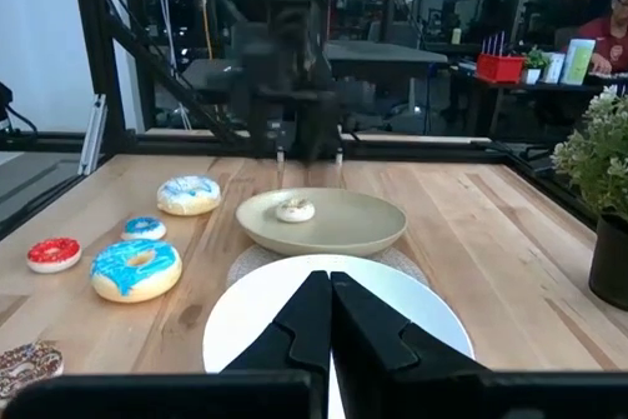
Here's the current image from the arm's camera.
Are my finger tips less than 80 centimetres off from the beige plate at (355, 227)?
Yes
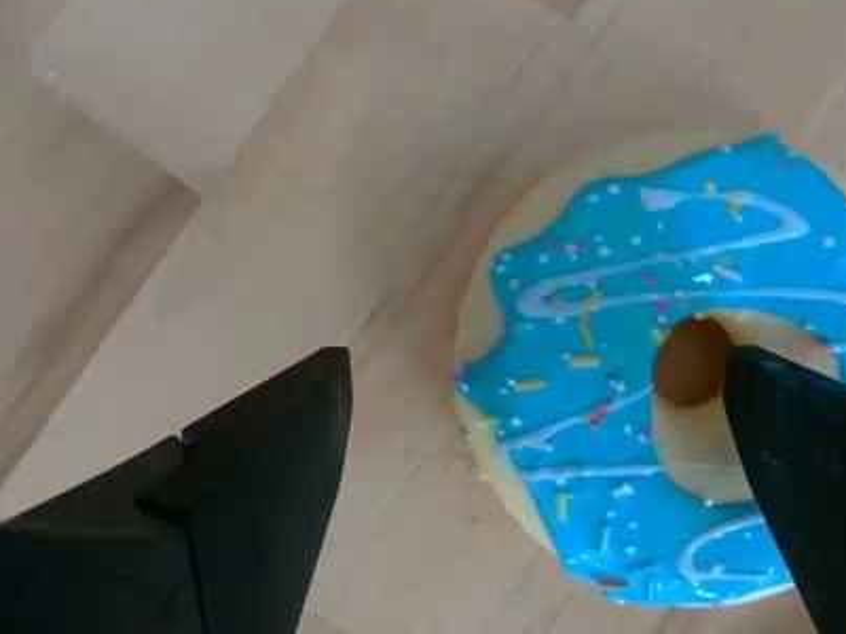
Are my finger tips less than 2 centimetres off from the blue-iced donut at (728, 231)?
No
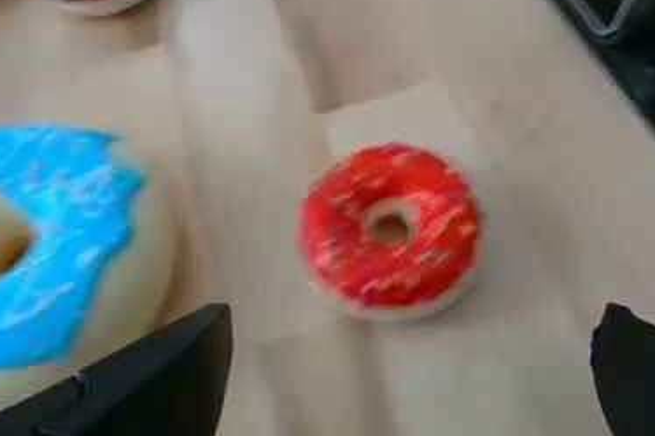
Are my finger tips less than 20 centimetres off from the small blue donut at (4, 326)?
Yes
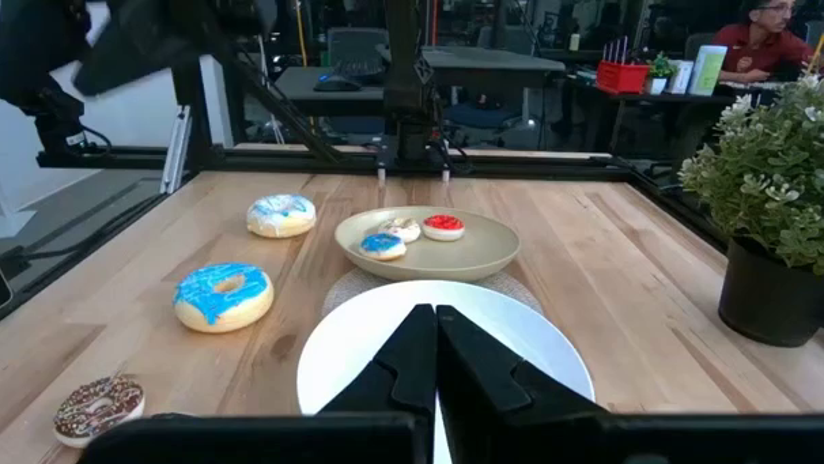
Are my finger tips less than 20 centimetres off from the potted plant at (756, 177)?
No
